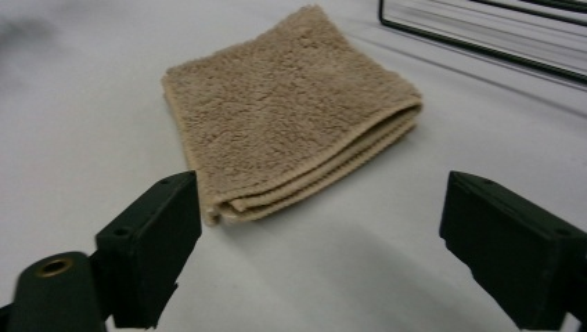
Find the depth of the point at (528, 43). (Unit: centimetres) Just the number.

20.3

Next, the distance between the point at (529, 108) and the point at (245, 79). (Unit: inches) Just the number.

6.6

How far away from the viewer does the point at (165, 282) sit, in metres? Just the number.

0.073

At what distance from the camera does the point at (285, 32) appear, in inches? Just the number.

8.1

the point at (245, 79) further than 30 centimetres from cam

No

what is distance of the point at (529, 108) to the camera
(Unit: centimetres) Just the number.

17.1

